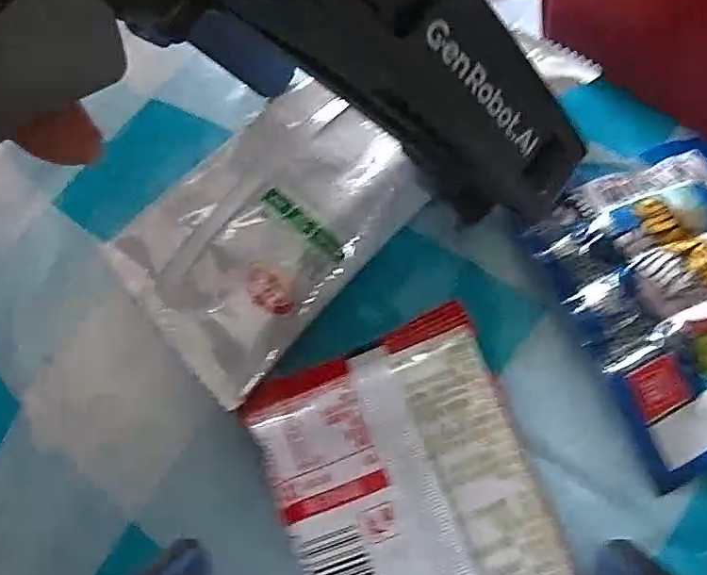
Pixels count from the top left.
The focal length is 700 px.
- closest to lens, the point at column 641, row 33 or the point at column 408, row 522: the point at column 408, row 522
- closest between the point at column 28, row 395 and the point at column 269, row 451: the point at column 269, row 451
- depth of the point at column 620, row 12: 18.0 cm
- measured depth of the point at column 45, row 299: 20.8 cm
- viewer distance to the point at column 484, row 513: 14.3 cm
